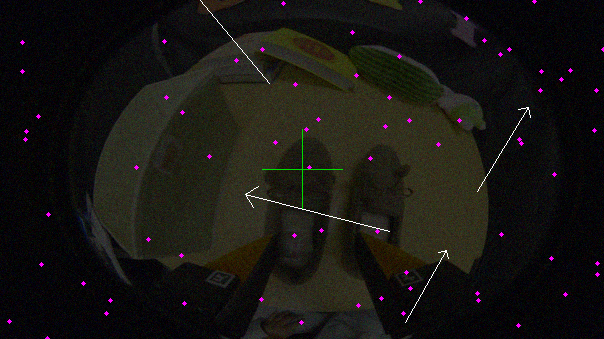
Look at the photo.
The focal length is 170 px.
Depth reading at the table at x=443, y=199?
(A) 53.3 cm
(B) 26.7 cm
B
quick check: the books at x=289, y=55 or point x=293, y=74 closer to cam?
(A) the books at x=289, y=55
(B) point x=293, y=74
A
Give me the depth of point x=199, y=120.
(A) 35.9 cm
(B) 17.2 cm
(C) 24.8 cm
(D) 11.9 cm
B
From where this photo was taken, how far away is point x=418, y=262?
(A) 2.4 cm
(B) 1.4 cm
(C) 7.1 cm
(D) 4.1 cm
C
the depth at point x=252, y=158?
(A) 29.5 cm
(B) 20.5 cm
A
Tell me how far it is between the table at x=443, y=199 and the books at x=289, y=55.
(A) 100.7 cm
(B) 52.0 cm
B
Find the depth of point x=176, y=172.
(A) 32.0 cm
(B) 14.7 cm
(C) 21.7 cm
B
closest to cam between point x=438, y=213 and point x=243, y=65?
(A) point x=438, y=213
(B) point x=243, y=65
A
